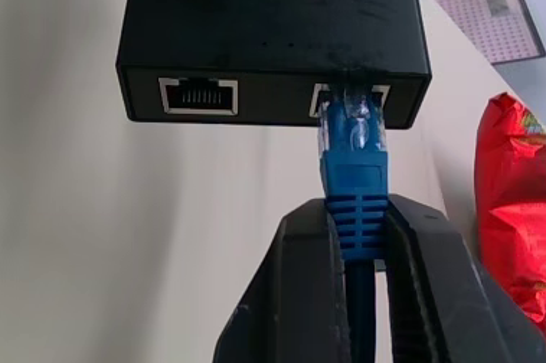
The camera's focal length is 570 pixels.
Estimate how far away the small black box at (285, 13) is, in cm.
12.3
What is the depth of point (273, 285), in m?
0.07
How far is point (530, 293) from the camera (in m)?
0.35
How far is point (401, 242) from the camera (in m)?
0.08
